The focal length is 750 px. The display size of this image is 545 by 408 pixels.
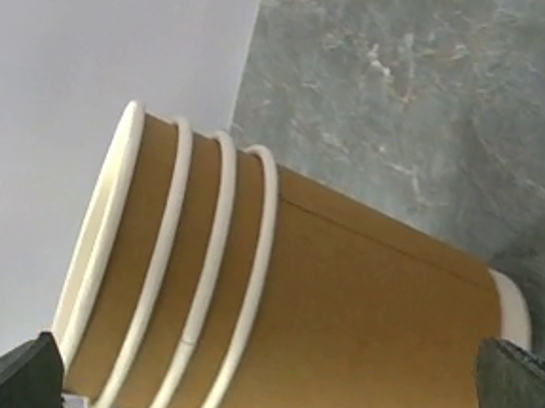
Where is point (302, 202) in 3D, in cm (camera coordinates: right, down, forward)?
(0.8, 0.0, 19.6)

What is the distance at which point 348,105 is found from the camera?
1.115ft

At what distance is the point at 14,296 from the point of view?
638 mm

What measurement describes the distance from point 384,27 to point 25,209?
1.203 ft

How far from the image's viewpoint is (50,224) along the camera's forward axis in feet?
1.96

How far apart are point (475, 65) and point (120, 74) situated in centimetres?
32.2

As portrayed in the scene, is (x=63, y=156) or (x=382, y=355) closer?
(x=382, y=355)

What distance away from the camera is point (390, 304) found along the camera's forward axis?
0.648 feet

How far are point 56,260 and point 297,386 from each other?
0.47 metres

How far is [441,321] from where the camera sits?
0.20 m

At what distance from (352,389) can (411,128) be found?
0.13 meters

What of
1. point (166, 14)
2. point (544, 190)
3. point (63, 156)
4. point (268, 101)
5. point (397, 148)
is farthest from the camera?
point (63, 156)

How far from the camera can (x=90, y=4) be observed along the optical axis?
0.48 m

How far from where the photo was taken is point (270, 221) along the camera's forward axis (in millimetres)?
185

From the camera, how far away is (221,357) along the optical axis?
0.18 meters

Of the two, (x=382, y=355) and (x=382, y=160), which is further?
(x=382, y=160)

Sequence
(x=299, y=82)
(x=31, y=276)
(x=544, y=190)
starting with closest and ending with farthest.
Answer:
(x=544, y=190), (x=299, y=82), (x=31, y=276)

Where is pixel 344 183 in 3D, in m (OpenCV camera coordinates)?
(0.033, -0.009, 0.345)

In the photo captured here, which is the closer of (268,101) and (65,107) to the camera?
(268,101)

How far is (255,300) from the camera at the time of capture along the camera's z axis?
0.18 metres

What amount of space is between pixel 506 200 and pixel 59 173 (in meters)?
0.40

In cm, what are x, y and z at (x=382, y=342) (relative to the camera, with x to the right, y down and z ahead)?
(2.9, 3.7, 19.6)

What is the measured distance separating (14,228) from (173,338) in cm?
44.9
